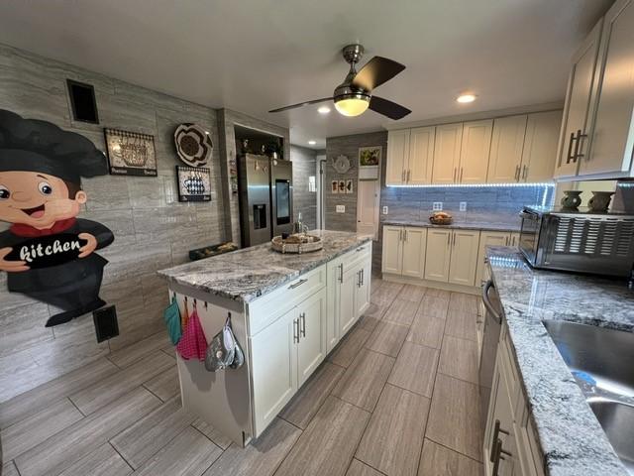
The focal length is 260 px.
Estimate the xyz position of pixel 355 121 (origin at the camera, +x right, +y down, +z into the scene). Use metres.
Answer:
(0.53, -1.63, 3.67)

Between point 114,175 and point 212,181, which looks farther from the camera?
point 212,181

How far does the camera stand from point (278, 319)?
152 centimetres

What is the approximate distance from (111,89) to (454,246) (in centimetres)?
409

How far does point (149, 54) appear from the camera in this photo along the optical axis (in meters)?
1.84

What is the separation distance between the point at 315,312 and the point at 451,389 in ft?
3.75

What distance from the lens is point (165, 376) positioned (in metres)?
2.07

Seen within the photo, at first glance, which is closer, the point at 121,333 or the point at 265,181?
the point at 121,333

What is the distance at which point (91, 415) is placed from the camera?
1722 millimetres

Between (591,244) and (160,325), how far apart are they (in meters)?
3.52

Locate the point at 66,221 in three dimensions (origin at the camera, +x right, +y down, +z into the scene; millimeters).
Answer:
(-1913, -125, 2000)

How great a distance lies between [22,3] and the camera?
1.35 metres

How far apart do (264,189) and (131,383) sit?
2.43m

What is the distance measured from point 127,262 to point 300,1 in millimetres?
2425

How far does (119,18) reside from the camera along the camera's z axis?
4.81 ft

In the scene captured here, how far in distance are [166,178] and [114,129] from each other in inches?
22.3

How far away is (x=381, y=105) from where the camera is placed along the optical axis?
6.49 feet

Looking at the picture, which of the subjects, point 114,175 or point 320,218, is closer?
point 114,175

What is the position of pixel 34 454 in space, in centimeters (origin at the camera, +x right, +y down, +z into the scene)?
(-158, 121, 146)

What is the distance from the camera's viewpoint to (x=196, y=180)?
114 inches

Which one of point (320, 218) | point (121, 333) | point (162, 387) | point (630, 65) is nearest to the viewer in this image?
point (630, 65)

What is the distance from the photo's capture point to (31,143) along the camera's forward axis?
1.83m

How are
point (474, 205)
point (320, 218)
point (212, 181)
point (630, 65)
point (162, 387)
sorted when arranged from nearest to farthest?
point (630, 65)
point (162, 387)
point (212, 181)
point (474, 205)
point (320, 218)
